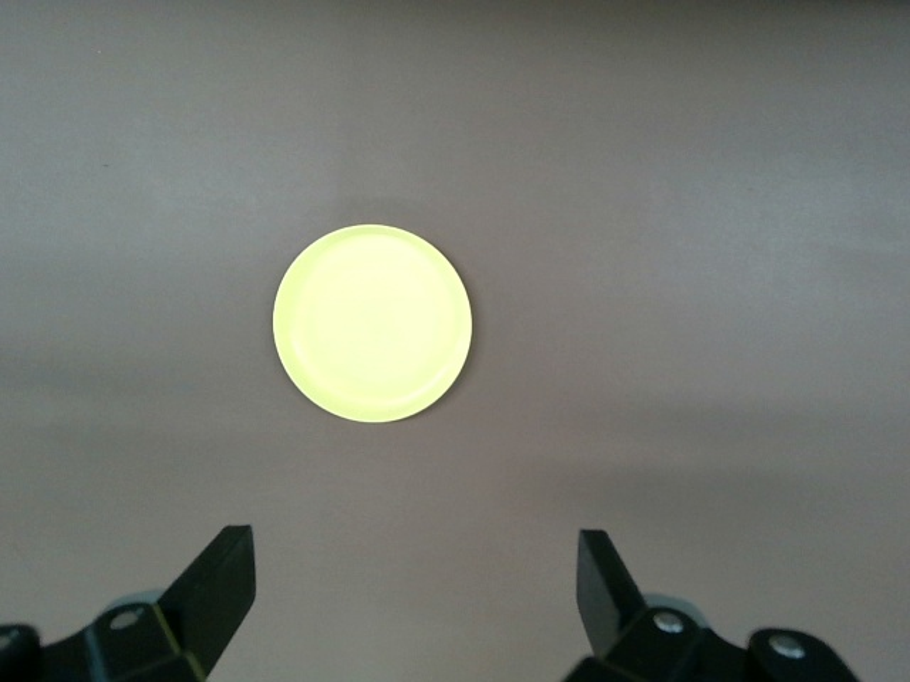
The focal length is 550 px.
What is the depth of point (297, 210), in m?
0.52
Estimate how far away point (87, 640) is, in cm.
10.1
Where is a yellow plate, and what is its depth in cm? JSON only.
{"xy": [371, 320], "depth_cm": 52.6}
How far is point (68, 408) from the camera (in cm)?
54.5
